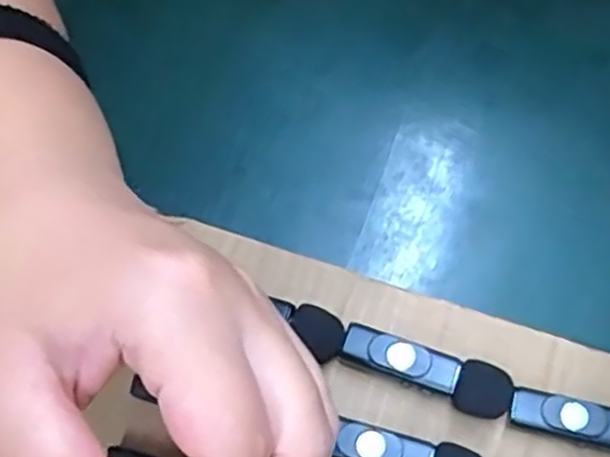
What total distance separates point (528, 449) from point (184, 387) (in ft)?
0.518

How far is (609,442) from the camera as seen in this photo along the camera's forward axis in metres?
0.245

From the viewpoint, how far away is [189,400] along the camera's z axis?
159 millimetres

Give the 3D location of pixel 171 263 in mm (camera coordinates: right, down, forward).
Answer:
(-31, 8, 170)

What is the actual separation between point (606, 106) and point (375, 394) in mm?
170

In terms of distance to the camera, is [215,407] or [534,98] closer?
[215,407]

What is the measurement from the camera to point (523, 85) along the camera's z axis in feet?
1.061

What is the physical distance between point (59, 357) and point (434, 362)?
0.450 feet

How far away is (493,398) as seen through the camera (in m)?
0.256

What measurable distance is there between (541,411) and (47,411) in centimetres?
16.7

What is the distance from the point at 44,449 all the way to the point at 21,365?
20 millimetres

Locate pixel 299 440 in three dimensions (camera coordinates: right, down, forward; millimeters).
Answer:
(-1, 53, 176)

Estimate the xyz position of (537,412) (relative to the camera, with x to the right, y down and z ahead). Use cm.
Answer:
(8.5, 6.7, 25.0)

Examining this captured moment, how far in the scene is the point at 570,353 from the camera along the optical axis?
271 mm

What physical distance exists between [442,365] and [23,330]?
5.82 inches

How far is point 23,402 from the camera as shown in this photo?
0.170 metres

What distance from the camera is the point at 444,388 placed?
257 millimetres

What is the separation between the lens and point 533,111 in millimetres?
318

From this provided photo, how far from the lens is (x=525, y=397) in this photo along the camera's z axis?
0.834 ft

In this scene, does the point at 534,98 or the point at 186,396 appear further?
the point at 534,98
